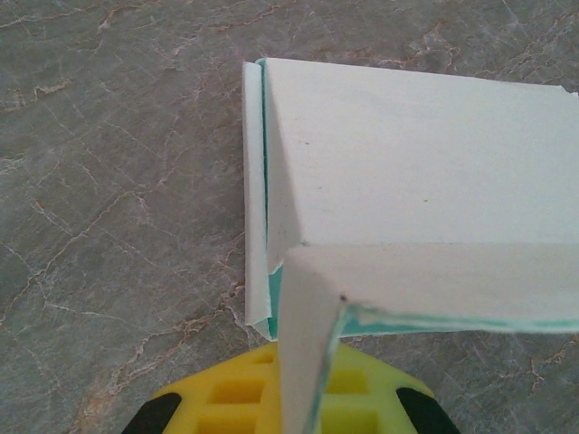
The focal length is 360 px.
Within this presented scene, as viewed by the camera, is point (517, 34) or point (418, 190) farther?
point (517, 34)

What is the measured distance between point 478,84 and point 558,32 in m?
0.146

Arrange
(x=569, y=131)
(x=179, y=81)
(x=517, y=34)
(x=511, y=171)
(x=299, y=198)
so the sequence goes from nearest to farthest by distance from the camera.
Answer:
1. (x=299, y=198)
2. (x=511, y=171)
3. (x=569, y=131)
4. (x=179, y=81)
5. (x=517, y=34)

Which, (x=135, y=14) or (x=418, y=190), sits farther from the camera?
(x=135, y=14)

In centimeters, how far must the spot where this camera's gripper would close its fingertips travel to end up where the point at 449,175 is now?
7.0

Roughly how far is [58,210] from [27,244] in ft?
0.059

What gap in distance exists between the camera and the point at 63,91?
6.54 inches

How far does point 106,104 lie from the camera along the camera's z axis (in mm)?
168

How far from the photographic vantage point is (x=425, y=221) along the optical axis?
9.2 centimetres

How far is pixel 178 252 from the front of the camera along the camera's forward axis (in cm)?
15.5

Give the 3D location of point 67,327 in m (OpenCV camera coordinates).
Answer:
(-0.086, 0.043, 0.139)

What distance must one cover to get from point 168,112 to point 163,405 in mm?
144

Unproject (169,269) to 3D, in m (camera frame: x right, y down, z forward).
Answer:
(-0.049, 0.022, 0.152)

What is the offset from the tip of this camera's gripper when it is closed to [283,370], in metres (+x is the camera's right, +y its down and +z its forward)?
(-0.001, -0.004, -0.023)

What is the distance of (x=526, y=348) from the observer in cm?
17.0

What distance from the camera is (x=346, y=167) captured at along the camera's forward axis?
0.100 metres

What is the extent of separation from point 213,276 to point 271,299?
5.0 centimetres

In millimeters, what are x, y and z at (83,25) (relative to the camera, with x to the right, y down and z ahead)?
(-101, -97, 178)

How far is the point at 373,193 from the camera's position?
9.5cm

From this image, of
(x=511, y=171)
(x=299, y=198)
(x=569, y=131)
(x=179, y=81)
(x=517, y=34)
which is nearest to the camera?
(x=299, y=198)

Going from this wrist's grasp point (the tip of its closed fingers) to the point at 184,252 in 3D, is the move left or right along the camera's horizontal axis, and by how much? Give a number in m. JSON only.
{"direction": "left", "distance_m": 0.045}

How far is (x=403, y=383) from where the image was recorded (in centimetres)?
6.5

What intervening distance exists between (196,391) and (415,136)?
0.326 feet

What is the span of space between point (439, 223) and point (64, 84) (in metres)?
0.175

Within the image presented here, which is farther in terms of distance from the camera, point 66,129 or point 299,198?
point 66,129

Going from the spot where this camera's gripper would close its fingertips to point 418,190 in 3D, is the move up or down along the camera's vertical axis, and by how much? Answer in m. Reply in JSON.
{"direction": "up", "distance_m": 0.043}

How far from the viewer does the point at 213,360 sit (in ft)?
0.476
